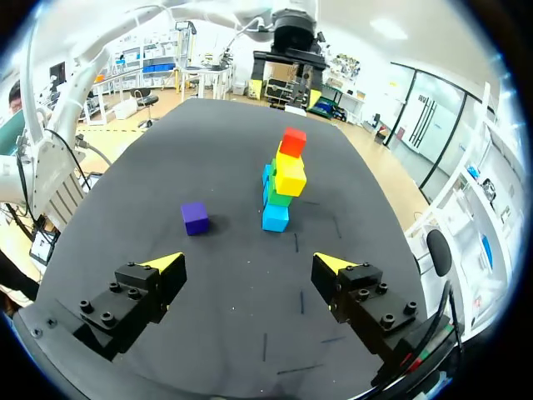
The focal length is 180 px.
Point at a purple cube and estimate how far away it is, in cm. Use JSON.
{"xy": [195, 218], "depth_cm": 20.7}
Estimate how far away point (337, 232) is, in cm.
27.1
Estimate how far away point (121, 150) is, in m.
1.524
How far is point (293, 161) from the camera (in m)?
0.229
